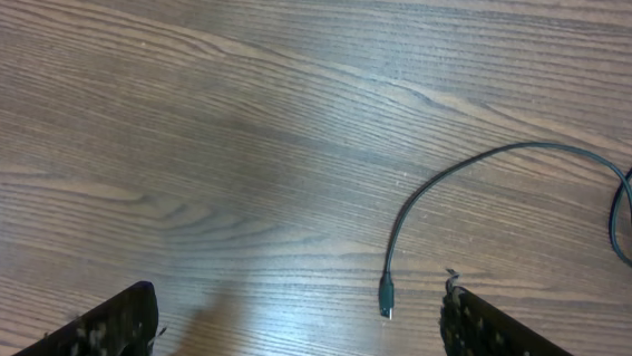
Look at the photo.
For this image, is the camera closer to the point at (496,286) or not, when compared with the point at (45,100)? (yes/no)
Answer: no
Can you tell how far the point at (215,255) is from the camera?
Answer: It's roughly 14.4 inches from the lens.
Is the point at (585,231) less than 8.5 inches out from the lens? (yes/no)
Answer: no
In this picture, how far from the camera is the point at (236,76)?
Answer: Roughly 13.1 inches.
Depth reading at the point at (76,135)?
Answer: Somewhere near 13.2 inches.
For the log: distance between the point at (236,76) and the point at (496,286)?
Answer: Best guess: 13.4 inches.
